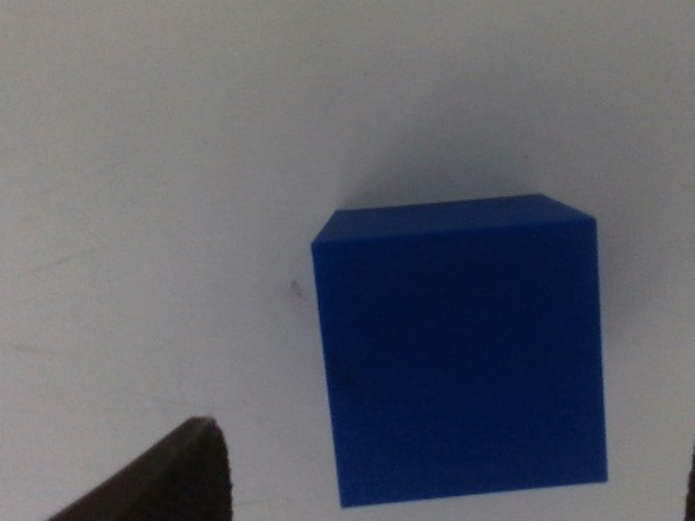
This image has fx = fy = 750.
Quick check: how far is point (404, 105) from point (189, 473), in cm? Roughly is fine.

Looks like 10 cm.

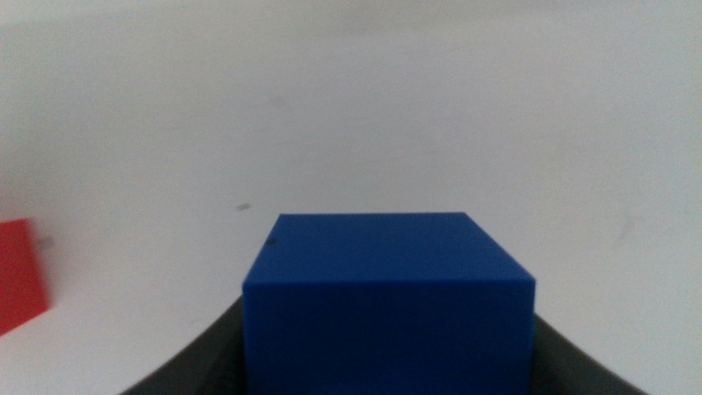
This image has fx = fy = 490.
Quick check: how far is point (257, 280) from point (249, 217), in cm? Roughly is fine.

Looks like 18 cm.

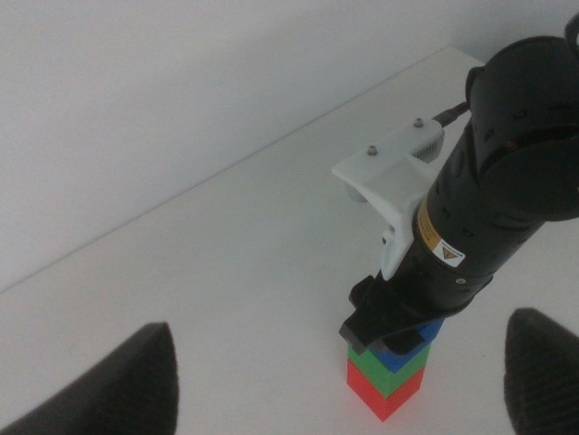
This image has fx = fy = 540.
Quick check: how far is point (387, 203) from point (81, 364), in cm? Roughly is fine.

Looks like 41 cm.

